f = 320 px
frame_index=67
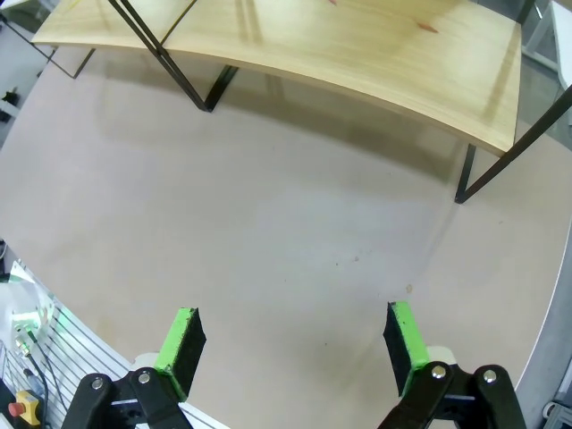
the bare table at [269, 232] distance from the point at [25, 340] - 28.1 in.
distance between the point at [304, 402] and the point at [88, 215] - 18.1 in.
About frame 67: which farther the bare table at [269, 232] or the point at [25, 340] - The point at [25, 340].
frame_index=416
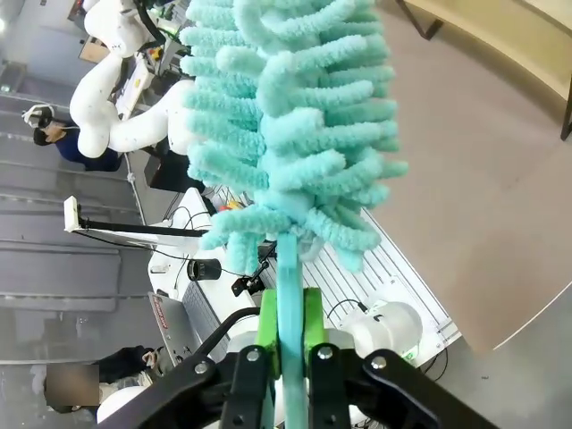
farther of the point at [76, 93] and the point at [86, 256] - The point at [86, 256].
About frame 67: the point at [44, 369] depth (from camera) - 24.1 in.
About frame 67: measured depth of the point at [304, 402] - 14.9 in.
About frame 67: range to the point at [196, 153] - 18.6 in.
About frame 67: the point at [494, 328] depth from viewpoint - 13.8 in.
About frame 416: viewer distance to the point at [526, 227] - 19.2 in.
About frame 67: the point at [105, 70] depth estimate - 22.1 in.
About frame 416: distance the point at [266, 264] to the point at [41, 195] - 147.2 in.
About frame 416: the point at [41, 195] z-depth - 127.8 in.
